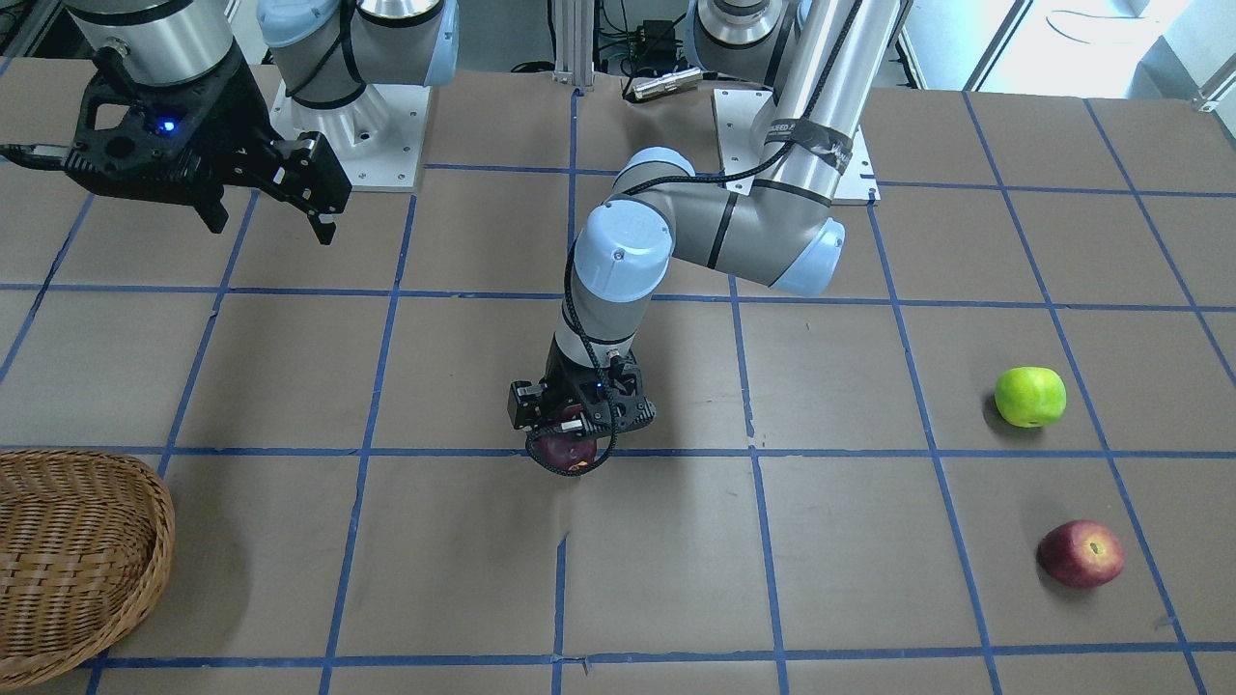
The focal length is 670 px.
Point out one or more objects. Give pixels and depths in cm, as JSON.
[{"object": "red yellow apple", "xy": [1082, 554], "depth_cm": 75.9}, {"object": "green apple", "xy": [1029, 398], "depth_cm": 84.6}, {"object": "brown wicker basket", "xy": [87, 536], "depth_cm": 75.7}, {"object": "aluminium frame post", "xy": [575, 20], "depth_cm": 109.0}]
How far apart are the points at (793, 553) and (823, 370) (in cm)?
26.2
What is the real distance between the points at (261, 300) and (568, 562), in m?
0.568
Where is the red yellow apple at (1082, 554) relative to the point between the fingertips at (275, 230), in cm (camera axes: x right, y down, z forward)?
81.3, 33.1, 19.1
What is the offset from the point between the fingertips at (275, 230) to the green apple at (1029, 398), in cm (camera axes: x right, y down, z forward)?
80.6, 16.1, 27.7
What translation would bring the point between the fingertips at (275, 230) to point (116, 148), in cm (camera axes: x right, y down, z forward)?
-0.2, -1.6, -17.7
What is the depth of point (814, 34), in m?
0.589
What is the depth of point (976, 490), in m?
0.855
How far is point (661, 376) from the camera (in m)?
0.908
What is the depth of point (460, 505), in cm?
81.1
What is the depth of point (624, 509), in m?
0.823
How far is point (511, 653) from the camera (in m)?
0.735
